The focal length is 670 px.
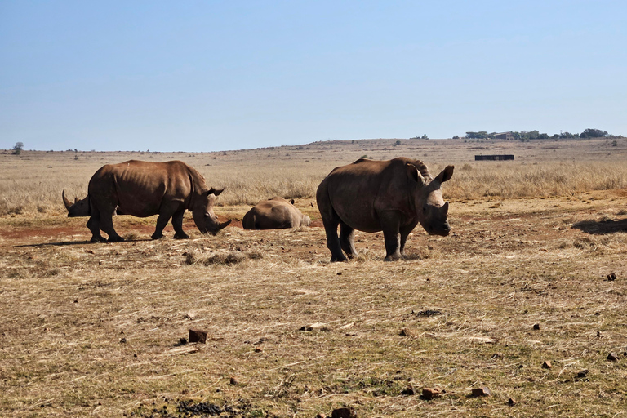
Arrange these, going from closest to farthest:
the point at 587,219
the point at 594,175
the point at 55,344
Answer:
the point at 55,344 → the point at 587,219 → the point at 594,175

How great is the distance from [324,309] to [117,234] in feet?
38.3

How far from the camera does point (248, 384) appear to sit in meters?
5.08

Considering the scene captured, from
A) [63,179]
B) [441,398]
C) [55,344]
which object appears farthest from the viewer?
[63,179]

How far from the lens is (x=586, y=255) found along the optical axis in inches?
389

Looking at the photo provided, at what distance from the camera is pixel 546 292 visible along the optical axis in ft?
24.5

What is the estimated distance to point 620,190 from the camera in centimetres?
2522

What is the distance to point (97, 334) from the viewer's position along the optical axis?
22.1 ft

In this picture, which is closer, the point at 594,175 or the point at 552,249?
the point at 552,249

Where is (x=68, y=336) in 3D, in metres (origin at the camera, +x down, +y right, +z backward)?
(1.28, -2.45, -6.70)

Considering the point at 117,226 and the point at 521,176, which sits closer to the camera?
the point at 117,226

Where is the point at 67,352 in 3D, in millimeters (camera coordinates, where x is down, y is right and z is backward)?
(1320, -2268, -6160)

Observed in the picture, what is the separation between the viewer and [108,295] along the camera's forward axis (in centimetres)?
869

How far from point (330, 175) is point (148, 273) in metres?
3.98

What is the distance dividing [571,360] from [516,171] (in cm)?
3750

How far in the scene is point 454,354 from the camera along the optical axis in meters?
5.54

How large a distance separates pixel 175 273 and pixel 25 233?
1020cm

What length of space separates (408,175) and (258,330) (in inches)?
212

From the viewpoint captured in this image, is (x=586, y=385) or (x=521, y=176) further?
(x=521, y=176)

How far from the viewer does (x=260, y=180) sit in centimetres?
3969

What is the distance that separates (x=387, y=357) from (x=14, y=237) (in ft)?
49.8

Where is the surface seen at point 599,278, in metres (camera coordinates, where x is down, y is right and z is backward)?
(0.83, 3.40, -7.95)

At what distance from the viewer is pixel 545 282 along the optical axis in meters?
7.94
